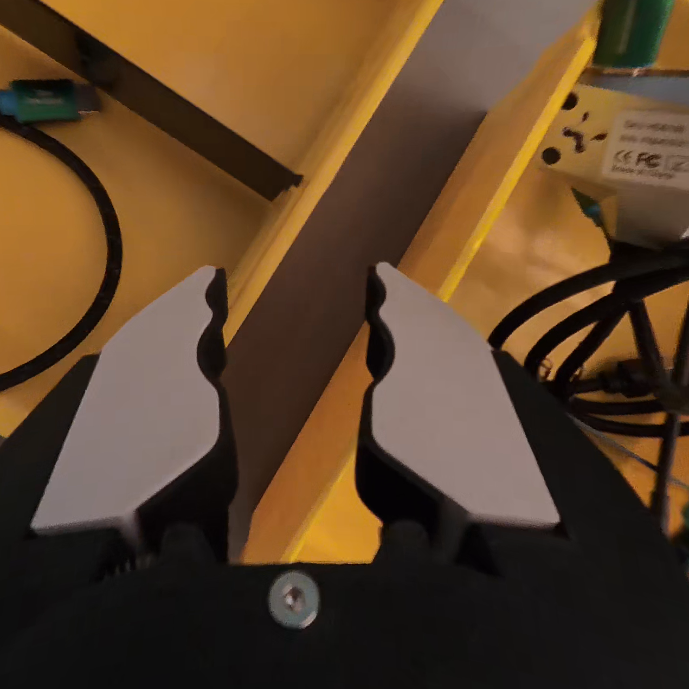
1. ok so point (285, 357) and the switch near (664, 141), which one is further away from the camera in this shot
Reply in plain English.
In this photo, of point (285, 357) and the switch near (664, 141), the more distant one is point (285, 357).
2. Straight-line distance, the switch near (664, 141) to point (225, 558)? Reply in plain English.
The distance from the switch near (664, 141) to point (225, 558) is 276 mm.
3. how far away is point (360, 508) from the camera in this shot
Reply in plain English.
The camera sees point (360, 508) at a depth of 265 mm.
